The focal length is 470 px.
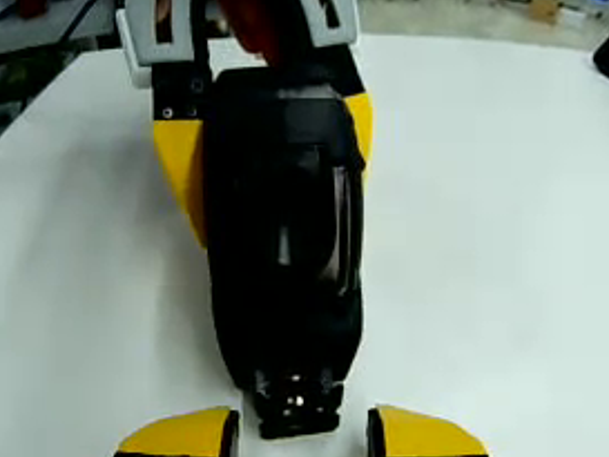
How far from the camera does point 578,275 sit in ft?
0.667

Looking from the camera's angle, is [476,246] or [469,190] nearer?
[476,246]

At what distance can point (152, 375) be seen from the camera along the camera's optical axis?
162mm

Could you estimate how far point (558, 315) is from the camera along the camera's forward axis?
0.184 m

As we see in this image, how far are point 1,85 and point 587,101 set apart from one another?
1.540m

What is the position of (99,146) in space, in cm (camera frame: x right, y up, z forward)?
(-13.9, 5.3, 29.5)

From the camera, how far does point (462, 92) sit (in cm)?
38.1

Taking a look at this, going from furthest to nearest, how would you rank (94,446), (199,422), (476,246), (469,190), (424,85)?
(424,85) > (469,190) > (476,246) > (94,446) > (199,422)

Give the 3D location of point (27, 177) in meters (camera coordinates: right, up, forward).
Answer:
(-0.176, 0.028, 0.263)

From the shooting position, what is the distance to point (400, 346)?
17.6 centimetres

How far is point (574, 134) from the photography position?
1.057ft

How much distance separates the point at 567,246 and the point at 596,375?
8.4cm

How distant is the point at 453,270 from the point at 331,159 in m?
0.107

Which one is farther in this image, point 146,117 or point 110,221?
point 146,117

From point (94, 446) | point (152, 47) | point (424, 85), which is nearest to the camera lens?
point (94, 446)

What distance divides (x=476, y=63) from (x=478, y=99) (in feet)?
0.333

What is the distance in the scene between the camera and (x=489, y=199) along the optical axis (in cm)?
25.4

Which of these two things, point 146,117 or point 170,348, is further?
point 146,117

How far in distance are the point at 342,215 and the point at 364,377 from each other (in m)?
0.067

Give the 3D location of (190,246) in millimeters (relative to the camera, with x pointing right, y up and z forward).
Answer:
(-54, -9, 219)

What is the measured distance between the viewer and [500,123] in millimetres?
334

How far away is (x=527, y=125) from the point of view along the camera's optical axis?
1.087 ft

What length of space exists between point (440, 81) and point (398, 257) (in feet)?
0.807
